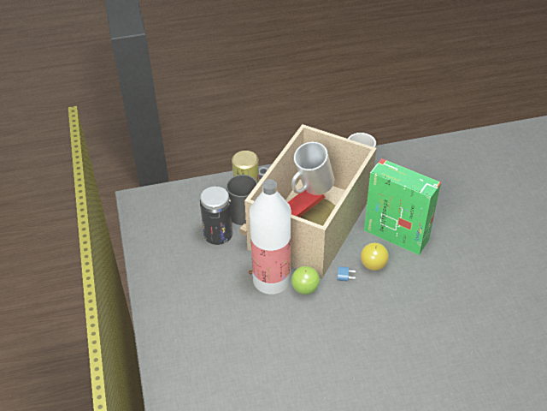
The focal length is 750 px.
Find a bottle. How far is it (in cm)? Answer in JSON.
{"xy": [270, 240], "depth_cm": 158.9}
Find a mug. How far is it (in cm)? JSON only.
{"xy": [238, 203], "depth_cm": 181.9}
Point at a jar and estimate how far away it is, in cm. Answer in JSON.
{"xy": [216, 215], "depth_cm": 174.8}
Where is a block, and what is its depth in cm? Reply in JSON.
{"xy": [303, 203], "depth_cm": 185.1}
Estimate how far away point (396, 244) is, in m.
1.82
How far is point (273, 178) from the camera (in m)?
1.80
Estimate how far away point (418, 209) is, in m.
1.70
